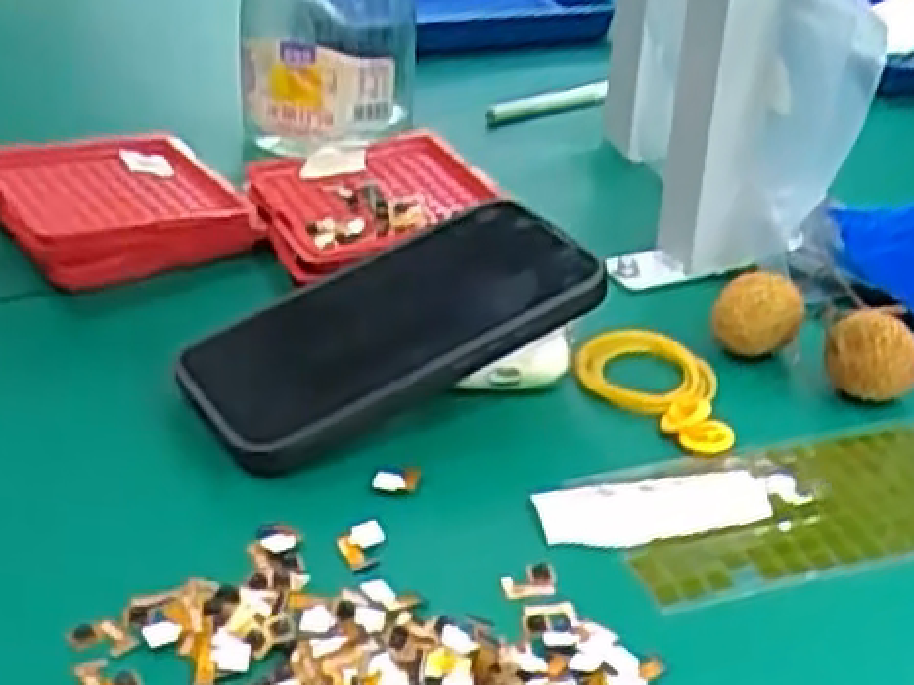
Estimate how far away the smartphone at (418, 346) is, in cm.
50.0
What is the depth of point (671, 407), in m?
0.510
